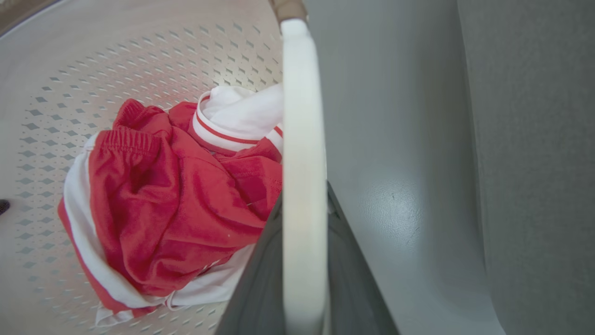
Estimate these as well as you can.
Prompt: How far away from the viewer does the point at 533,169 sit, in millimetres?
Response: Somewhere near 156 mm.

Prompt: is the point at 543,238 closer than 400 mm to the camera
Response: yes

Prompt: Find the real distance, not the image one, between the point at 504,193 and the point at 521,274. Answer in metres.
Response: I get 0.065 m.

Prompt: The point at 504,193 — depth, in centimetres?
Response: Estimated at 19.3 cm.

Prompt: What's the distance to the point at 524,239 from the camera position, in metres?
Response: That's 0.167 m.

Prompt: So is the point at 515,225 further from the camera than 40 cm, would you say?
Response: no

